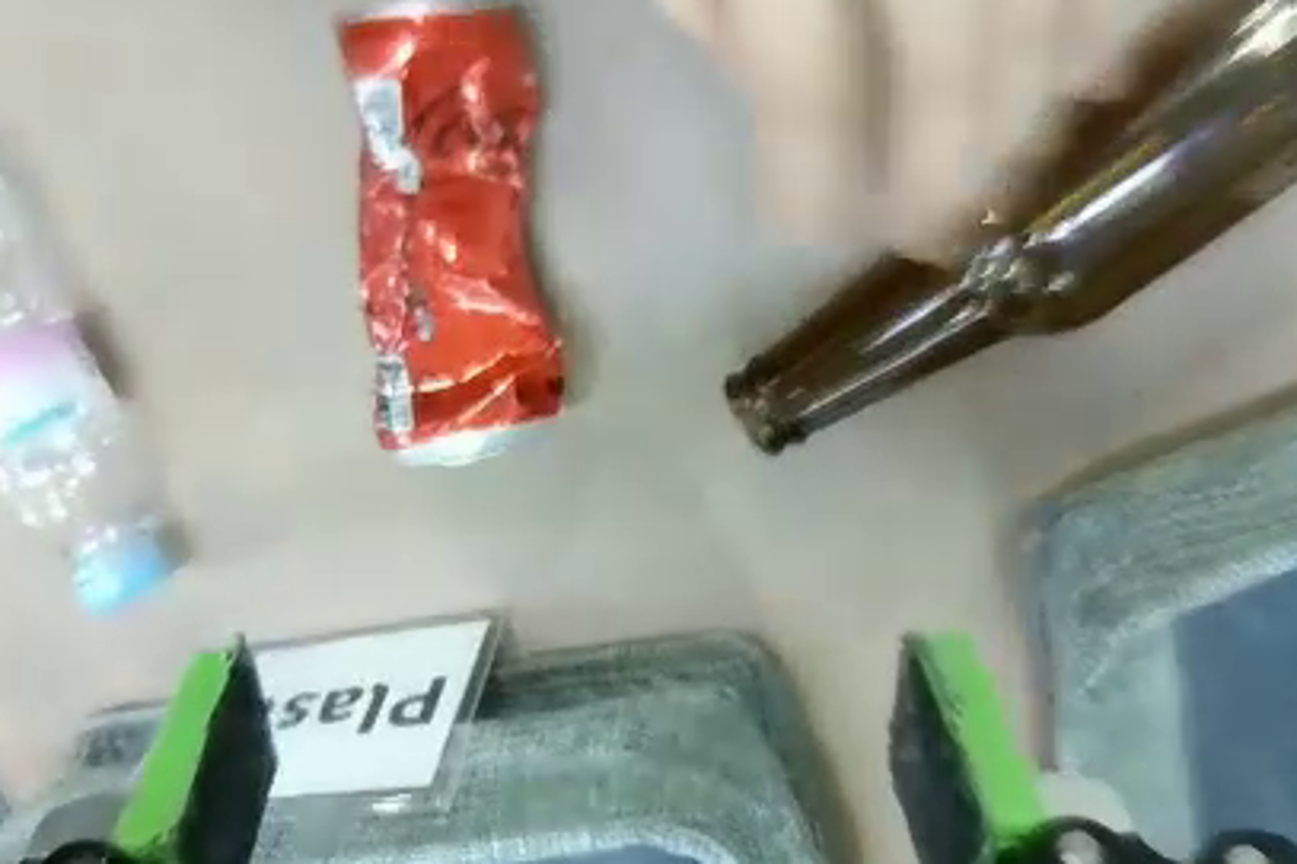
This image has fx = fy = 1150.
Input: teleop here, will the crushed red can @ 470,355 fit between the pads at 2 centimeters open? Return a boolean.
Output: False
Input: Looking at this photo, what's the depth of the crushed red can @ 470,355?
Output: 0.313 meters.
